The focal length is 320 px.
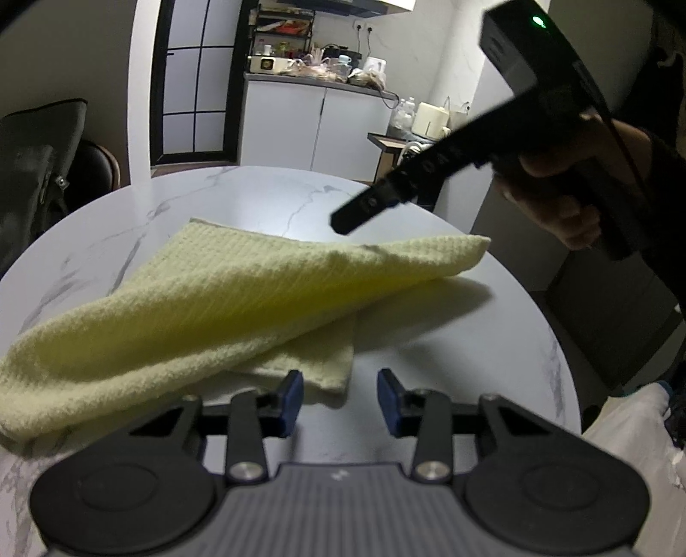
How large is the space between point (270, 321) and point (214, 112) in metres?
2.437

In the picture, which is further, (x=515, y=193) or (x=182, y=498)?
(x=515, y=193)

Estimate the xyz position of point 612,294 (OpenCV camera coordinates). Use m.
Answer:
(1.452, -0.047, 1.224)

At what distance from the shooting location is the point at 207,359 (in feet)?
0.552

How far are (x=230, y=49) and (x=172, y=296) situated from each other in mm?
2424

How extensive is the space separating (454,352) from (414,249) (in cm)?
9.0

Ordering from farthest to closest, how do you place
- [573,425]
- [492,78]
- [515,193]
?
[492,78] > [573,425] > [515,193]

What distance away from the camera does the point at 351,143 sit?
6.387 ft

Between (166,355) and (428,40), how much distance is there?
2897 mm

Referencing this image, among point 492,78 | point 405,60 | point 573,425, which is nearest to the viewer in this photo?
point 573,425

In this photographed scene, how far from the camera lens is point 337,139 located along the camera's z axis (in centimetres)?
190.7

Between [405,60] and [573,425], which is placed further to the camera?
[405,60]

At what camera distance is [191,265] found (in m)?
0.245

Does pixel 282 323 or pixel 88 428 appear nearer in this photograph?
pixel 88 428

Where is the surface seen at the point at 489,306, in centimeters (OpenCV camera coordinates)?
(14.8, 0.3, 28.9)

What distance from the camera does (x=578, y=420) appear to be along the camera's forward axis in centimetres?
19.8

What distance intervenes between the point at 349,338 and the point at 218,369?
91mm

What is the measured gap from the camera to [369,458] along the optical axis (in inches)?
6.21

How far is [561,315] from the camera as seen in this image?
1540 millimetres

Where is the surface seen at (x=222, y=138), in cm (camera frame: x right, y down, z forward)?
(-91.2, -128.3, 211.3)

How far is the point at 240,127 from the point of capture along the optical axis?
1.772 m

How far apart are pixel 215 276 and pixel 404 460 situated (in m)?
0.154

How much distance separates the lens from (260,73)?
1.488 meters
